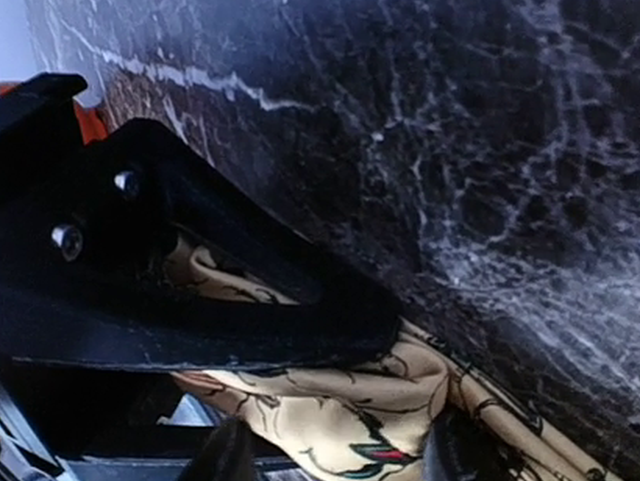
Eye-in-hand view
[request] Work out where to send the fingers, relative to themselves, to reach the fabric @ (353, 425). Tell me briefly.
[reply] Looks like 0.3 cm right, 0.4 cm up and 0.1 cm forward.
